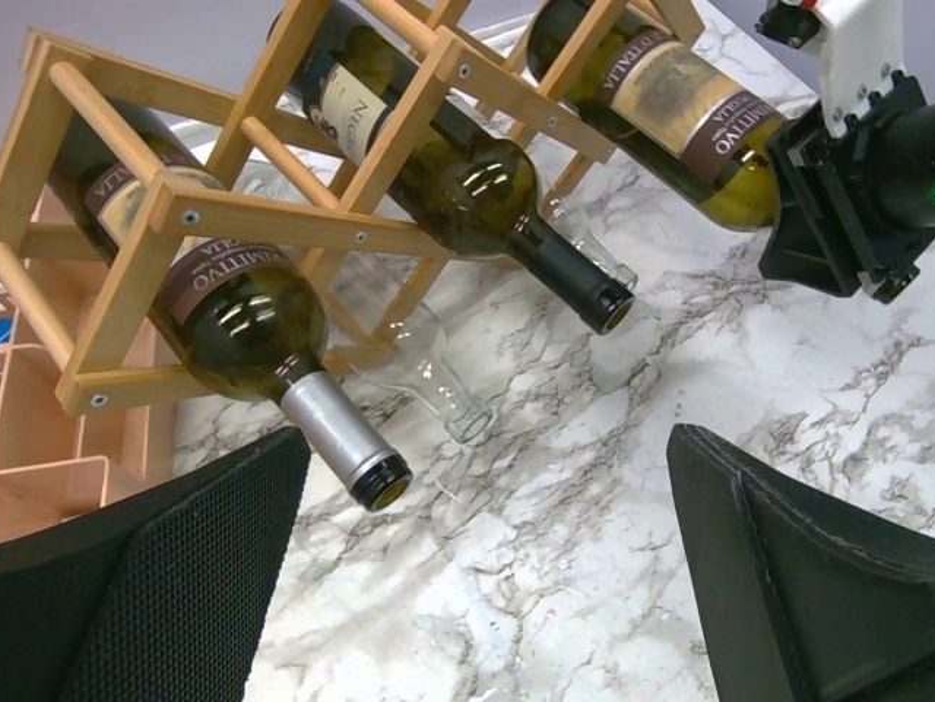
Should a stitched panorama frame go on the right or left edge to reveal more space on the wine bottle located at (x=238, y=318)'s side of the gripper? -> left
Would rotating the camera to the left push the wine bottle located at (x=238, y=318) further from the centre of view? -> no
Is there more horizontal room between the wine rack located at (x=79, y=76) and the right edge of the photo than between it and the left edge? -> yes
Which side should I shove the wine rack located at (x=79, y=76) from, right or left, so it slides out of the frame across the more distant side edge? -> left
